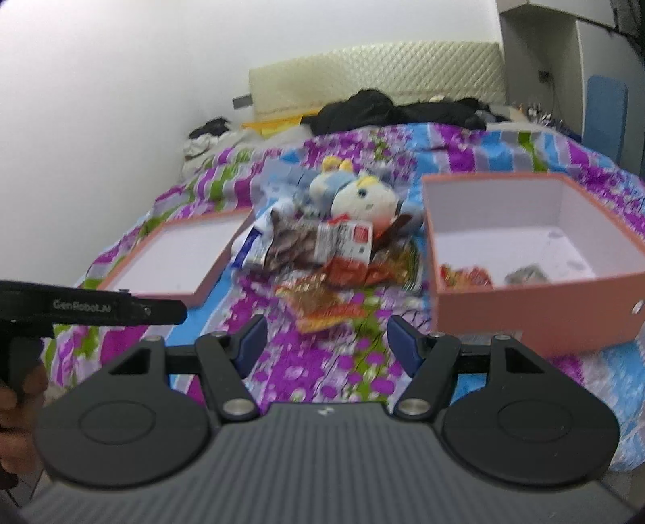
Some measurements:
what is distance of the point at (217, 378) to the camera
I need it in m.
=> 0.07 metres.
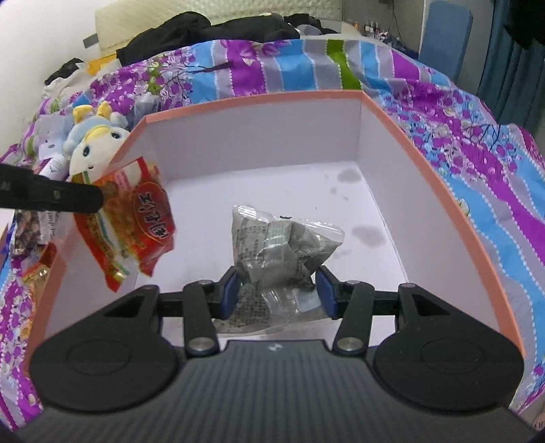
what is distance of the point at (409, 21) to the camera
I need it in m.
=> 1.21 metres.
